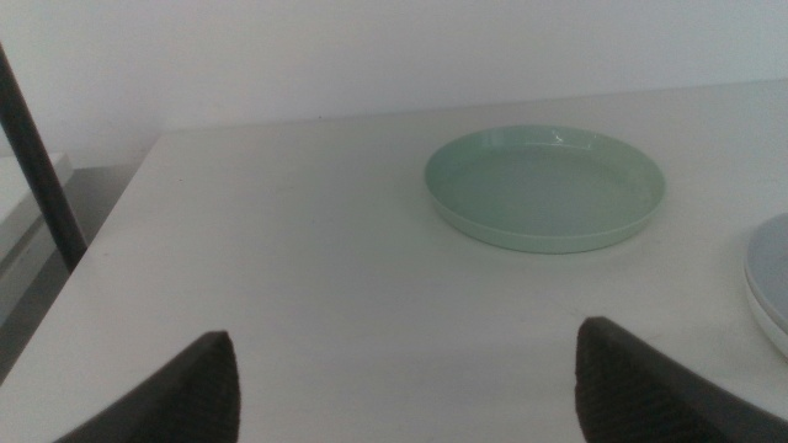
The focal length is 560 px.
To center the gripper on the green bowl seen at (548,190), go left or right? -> The green bowl seen at (548,190) lies to the gripper's right.
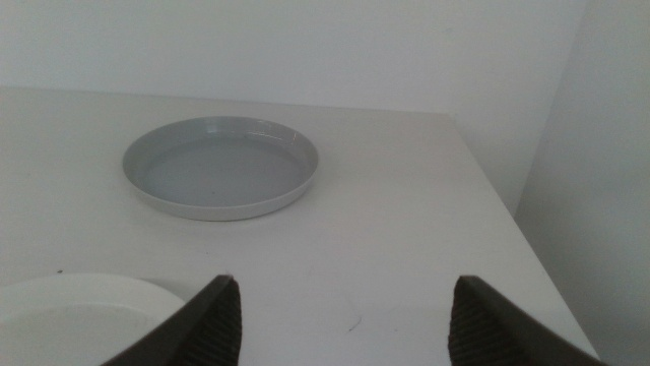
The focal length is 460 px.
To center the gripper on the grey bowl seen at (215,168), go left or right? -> The grey bowl seen at (215,168) lies to the gripper's left.
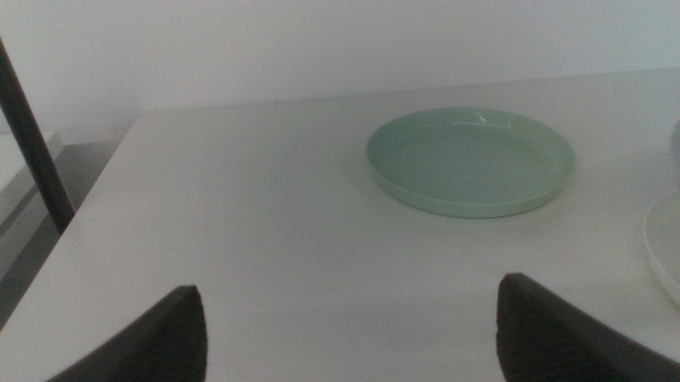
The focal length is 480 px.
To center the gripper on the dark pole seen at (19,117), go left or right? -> The dark pole seen at (19,117) lies to the gripper's left.
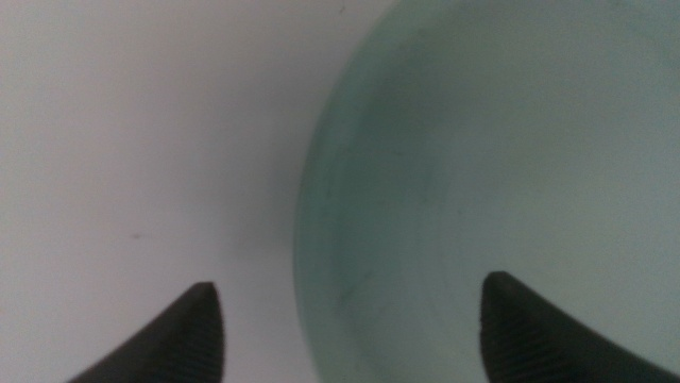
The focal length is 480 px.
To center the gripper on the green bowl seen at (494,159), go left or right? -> The green bowl seen at (494,159) lies to the gripper's right.
